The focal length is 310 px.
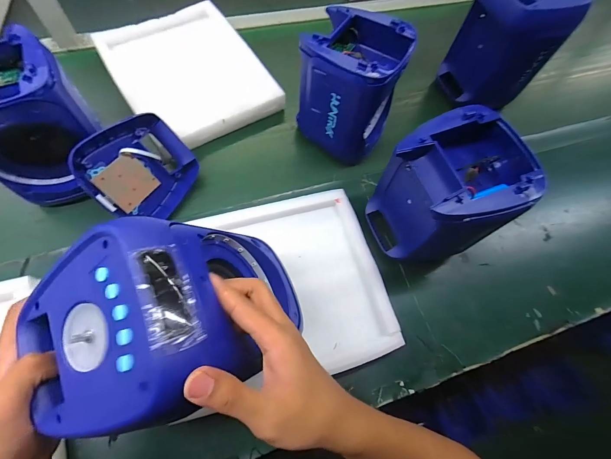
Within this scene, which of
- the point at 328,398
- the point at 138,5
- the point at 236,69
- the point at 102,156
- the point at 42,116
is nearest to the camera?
the point at 328,398

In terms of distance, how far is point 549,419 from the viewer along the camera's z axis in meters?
1.106

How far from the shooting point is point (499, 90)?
716mm

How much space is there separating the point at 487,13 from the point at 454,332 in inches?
25.26

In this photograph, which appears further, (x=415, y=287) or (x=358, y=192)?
(x=358, y=192)

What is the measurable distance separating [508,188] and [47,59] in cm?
66.3

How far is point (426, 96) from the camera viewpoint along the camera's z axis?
2.776ft

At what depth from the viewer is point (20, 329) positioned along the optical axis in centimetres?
27.3

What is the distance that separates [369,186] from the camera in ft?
2.106

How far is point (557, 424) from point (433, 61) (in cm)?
133.0

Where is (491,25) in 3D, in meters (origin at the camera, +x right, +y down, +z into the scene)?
(0.386, -0.424, 0.640)

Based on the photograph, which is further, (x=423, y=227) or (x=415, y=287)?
(x=415, y=287)

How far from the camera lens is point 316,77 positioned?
20.62 inches

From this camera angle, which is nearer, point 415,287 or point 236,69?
point 415,287

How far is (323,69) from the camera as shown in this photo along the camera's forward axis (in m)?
0.504

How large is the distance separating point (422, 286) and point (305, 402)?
39.0 cm

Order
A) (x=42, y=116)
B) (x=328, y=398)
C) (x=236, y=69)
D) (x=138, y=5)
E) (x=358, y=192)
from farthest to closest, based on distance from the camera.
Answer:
(x=138, y=5) > (x=236, y=69) > (x=358, y=192) > (x=42, y=116) > (x=328, y=398)

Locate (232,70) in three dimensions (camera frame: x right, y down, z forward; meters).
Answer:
(-0.167, -0.361, 0.702)

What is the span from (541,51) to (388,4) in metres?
0.549

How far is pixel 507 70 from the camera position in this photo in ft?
2.194

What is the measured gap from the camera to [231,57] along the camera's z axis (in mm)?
713

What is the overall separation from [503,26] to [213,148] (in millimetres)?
645

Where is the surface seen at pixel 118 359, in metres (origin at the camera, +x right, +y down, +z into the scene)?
(-0.135, 0.094, 0.223)
